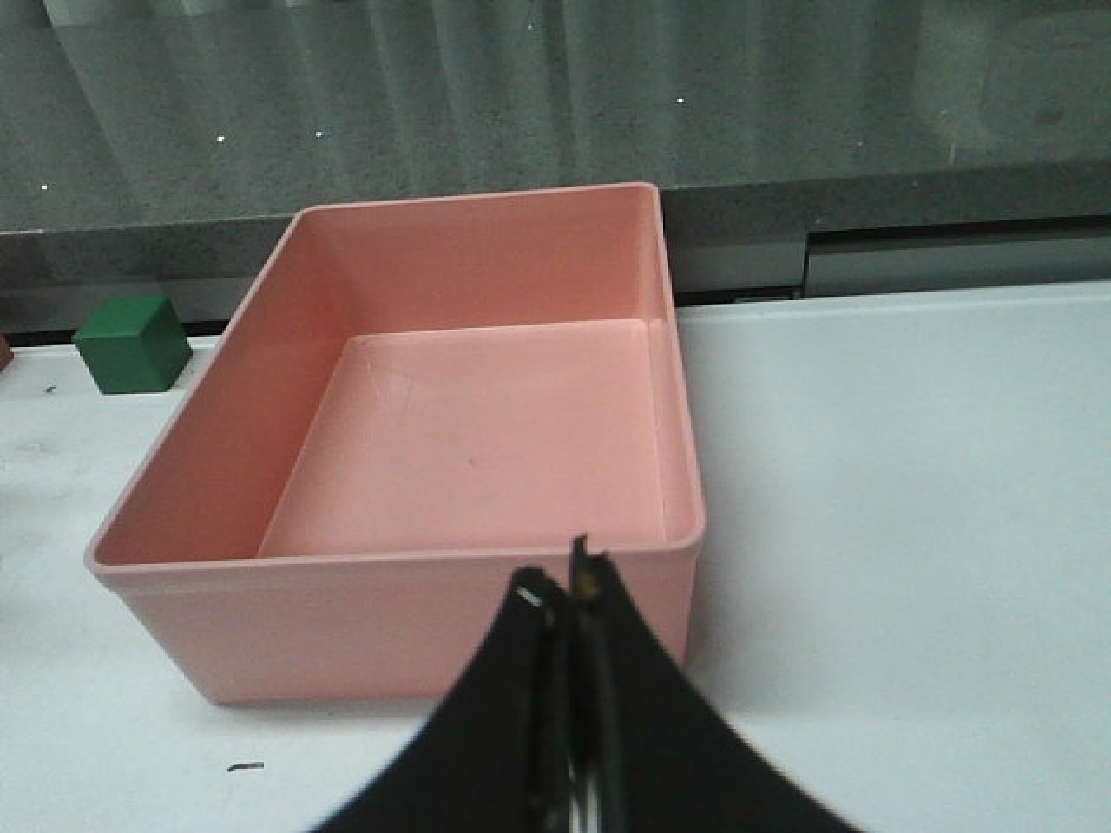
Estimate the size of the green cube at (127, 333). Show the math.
Real size ≈ 7.1 cm
Edges: (111, 301), (156, 391)
Size in pixels = √((156 − 111)² + (391 − 301)²) = 101 px
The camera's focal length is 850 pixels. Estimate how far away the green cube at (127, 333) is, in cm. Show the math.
Distance = focal length × real size ÷ size in pixels = 850 × 7.1 ÷ 101 = 59.8 cm
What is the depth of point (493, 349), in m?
0.595
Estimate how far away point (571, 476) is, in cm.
48.6
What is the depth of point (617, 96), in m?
0.720
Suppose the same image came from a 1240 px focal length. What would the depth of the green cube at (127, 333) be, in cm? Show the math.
Distance = focal length × real size ÷ size in pixels = 1240 × 7.1 ÷ 101 = 87.2 cm
